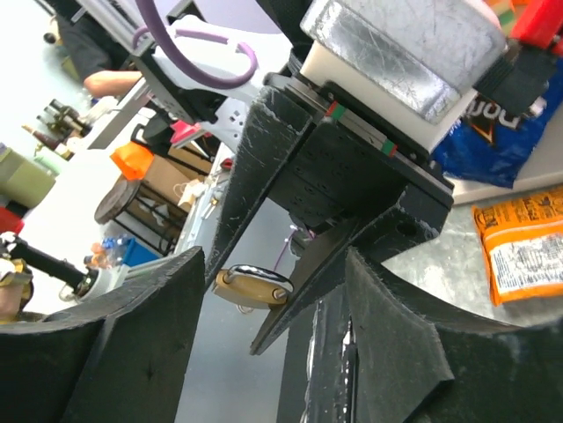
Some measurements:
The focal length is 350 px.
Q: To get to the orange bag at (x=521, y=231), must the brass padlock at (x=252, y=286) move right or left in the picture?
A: right
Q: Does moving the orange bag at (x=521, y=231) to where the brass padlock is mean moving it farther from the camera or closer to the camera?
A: closer
